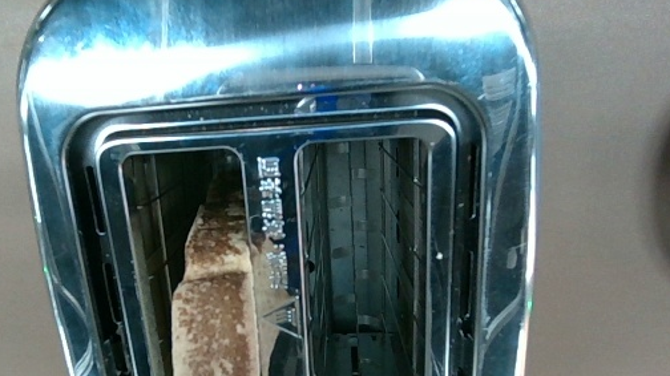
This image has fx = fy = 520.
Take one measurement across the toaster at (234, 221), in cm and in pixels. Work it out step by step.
Physical size: about 15.0 cm
Endpoints: (33, 212), (533, 236)
Size in pixels = sqrt((533 - 33)^2 + (236 - 212)^2) = 501 px
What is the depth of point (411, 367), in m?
0.172
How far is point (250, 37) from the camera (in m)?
0.135
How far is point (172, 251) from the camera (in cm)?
17.7
